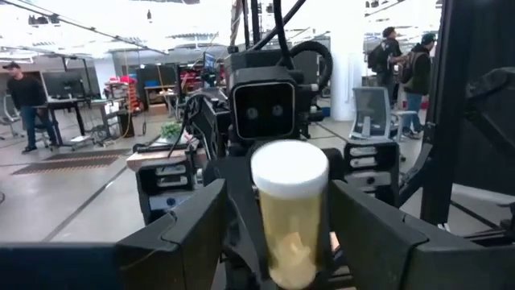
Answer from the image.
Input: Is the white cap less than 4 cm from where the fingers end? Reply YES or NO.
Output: YES
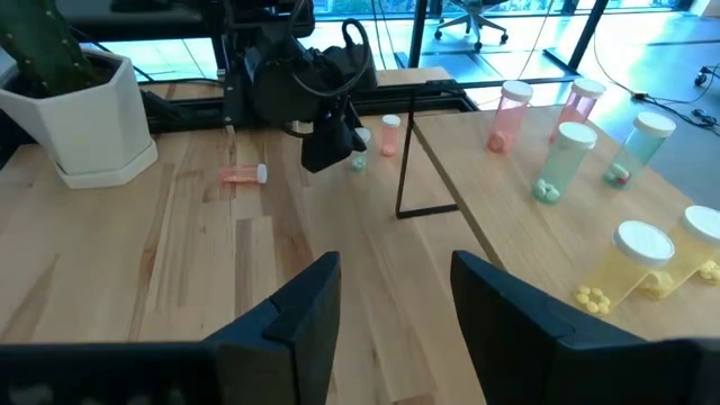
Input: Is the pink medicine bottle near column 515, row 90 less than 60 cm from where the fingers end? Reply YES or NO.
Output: YES
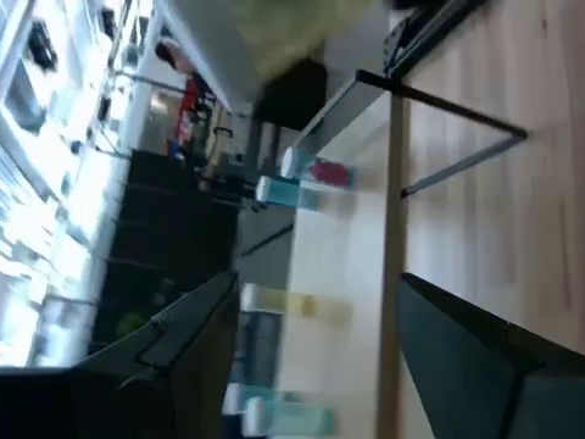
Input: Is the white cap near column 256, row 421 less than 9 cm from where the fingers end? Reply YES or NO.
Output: NO
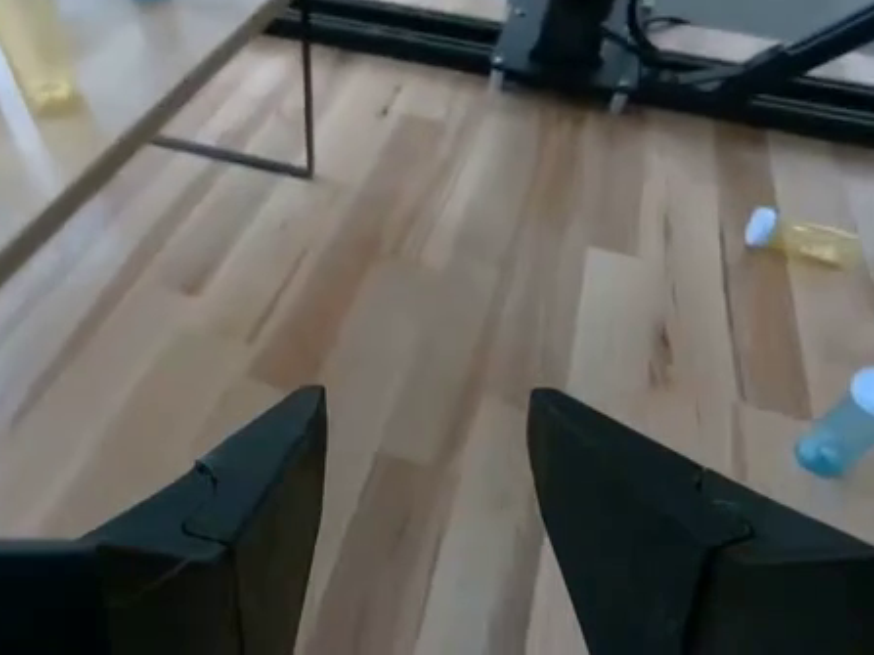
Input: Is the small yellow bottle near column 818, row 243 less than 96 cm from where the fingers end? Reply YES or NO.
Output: YES
